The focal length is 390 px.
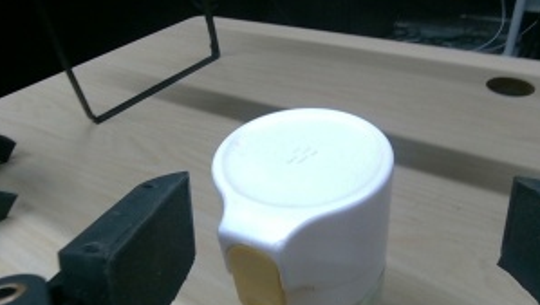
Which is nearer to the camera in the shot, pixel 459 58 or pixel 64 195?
pixel 64 195

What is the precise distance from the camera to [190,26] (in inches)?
25.72

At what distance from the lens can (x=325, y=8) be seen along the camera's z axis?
177.5cm

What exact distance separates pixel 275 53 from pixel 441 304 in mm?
393

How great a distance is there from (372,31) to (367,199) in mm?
2304

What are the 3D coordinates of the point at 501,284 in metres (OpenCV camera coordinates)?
(0.131, 0.075, 0.206)

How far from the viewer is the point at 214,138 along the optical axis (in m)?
0.367

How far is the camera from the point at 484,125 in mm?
330

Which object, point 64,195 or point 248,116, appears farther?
point 248,116

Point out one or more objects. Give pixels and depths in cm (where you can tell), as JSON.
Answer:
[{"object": "white cap", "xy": [302, 177]}, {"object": "small jar", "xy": [304, 240], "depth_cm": 10.8}]

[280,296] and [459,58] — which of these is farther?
[459,58]

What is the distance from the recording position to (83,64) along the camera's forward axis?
556 mm

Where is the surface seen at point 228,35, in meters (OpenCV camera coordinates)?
(-0.059, -0.173, 0.598)

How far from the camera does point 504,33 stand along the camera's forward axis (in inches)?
85.60

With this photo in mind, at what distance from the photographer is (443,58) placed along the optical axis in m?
0.456

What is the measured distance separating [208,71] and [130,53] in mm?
145

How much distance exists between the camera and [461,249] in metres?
0.228

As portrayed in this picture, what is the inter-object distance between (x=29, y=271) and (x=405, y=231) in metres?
0.240
